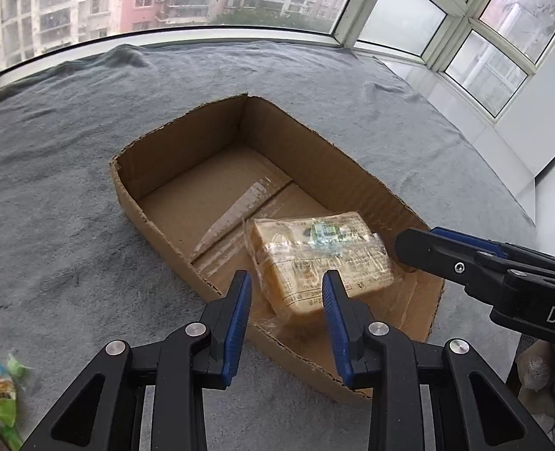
The depth of the surface at (317, 106) is 16.1 in.
The distance from the surface at (262, 38) to the surface at (270, 107) is 15.3 in.
Along the camera's viewing axis, the surface at (62, 240) is 7.2 in out.
The real-world distance between the surface at (62, 240) and the surface at (506, 307) is approximately 11.5 in.
Between the surface at (262, 38) and the surface at (172, 368), the object deeper in the scene is the surface at (262, 38).
Of the surface at (123, 201) and the surface at (270, 107), the one with the larger depth is the surface at (270, 107).
